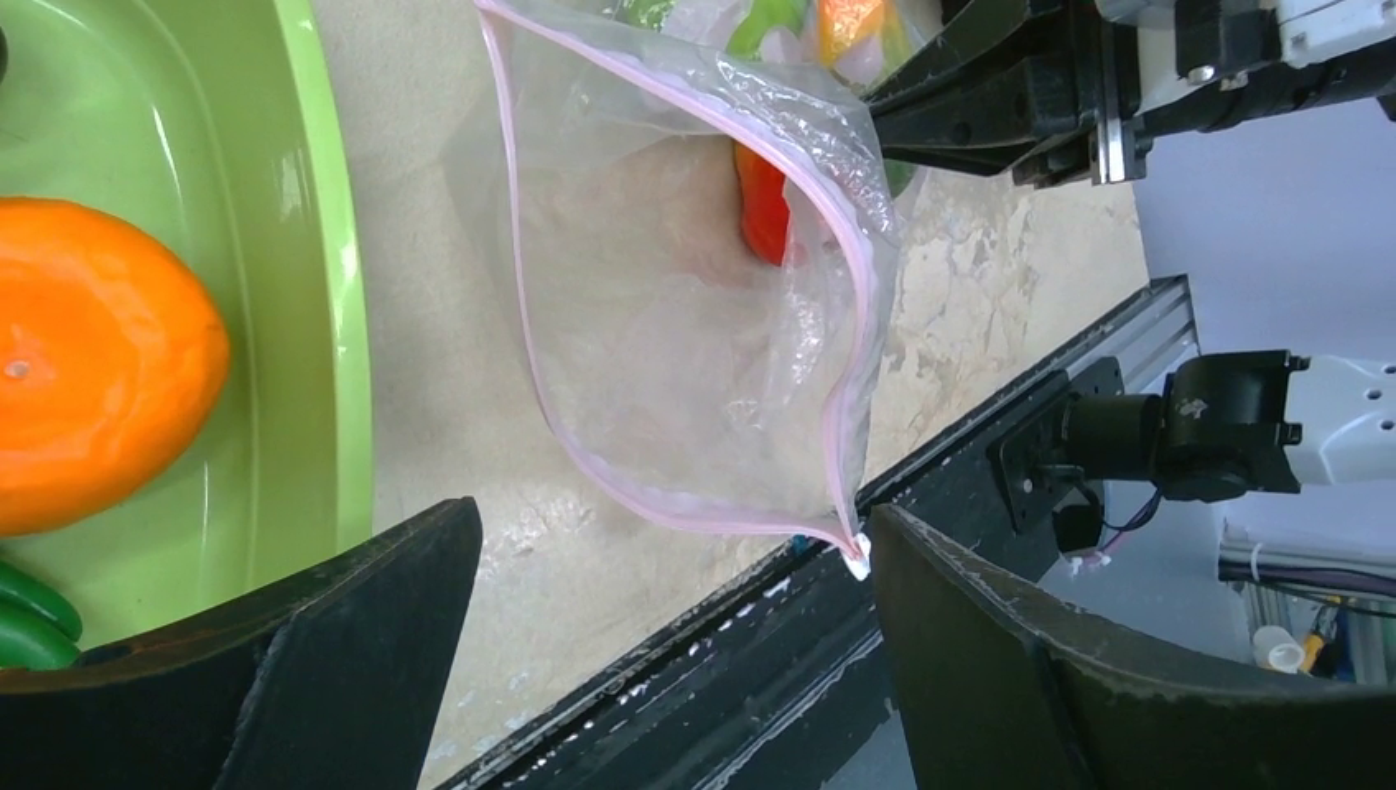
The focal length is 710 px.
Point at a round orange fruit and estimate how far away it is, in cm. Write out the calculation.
Pixel: (114, 336)
Opposite edges: (114, 218), (114, 502)
Apparent size = 502 - 218 = 284 px
Actual size: about 6.8 cm
Depth = focal length * actual size / apparent size = 710 * 6.8 / 284 = 17.0 cm
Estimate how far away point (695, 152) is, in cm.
34.1
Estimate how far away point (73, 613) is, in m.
0.191
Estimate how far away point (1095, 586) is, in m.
0.562
